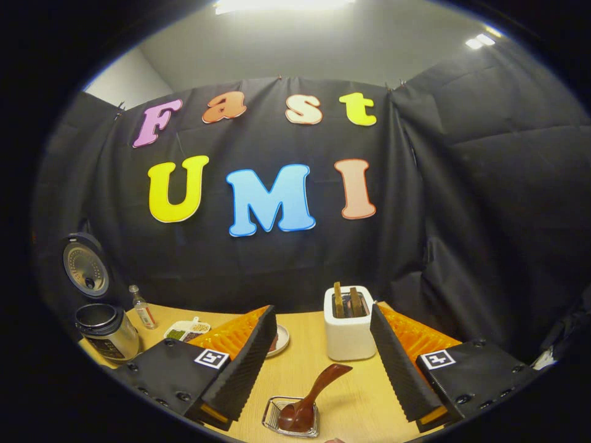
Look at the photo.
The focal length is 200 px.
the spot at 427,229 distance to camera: 759 mm
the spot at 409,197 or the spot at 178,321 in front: the spot at 178,321
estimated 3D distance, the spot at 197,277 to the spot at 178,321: 254 mm
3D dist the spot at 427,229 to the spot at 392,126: 669 mm
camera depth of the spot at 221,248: 805 mm
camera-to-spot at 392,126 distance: 889 mm
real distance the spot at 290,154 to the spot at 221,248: 561 mm
